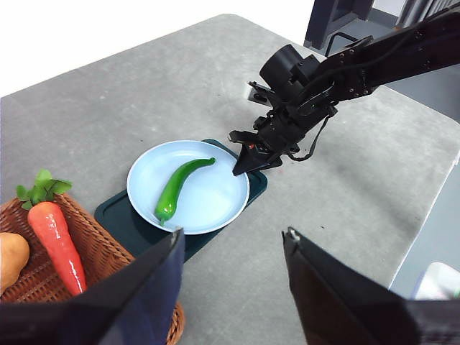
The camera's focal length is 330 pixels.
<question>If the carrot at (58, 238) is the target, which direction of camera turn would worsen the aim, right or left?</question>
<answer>Right.</answer>
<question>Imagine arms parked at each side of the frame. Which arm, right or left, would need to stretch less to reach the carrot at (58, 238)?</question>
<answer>Left.</answer>
